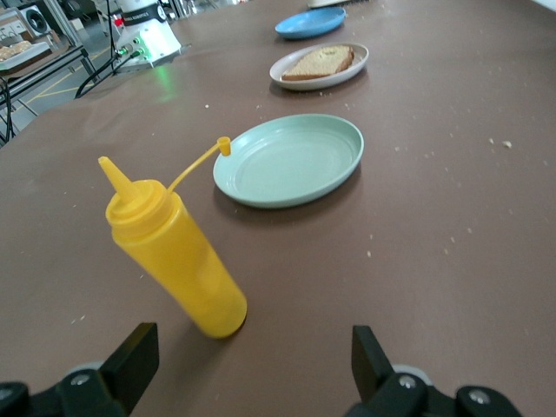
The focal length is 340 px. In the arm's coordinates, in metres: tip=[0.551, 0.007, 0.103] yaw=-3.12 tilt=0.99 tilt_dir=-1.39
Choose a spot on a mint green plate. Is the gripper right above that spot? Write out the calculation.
Mint green plate: at (288, 161)
Where the gripper would land: (301, 408)
Error right in the picture ≈ 0.003 m
Error up in the picture ≈ 0.308 m
Picture right, in the arm's axes = (cos(yaw), sin(yaw)) = (cos(-3.12), sin(-3.12)) = (-1.000, -0.022)
Picture up, in the arm's axes = (-sin(yaw), cos(yaw)) = (0.022, -1.000)
Move = error right × picture right + error up × picture up = 0.003 × (-1.000, -0.022) + 0.308 × (0.022, -1.000) = (0.004, -0.308) m
New position = tip + move = (0.551, 0.007) + (0.004, -0.308) = (0.555, -0.301) m
Length of the move = √(0.004² + (-0.308)²) = 0.308 m
Lined up (within 0.02 m)? 0.308 ≥ 0.02, so no
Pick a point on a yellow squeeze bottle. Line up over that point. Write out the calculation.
Yellow squeeze bottle: at (155, 229)
Where the gripper would land: (301, 408)
Error right in the picture ≈ -0.057 m
Error up in the picture ≈ 0.059 m
Picture right, in the arm's axes = (cos(yaw), sin(yaw)) = (cos(-3.12), sin(-3.12)) = (-1.000, -0.022)
Picture up, in the arm's axes = (-sin(yaw), cos(yaw)) = (0.022, -1.000)
Move = error right × picture right + error up × picture up = -0.057 × (-1.000, -0.022) + 0.059 × (0.022, -1.000) = (0.058, -0.058) m
New position = tip + move = (0.551, 0.007) + (0.058, -0.058) = (0.609, -0.051) m
Length of the move = √(0.058² + (-0.058)²) = 0.082 m
Already lined up (within 0.02 m)? 0.082 ≥ 0.02, so no
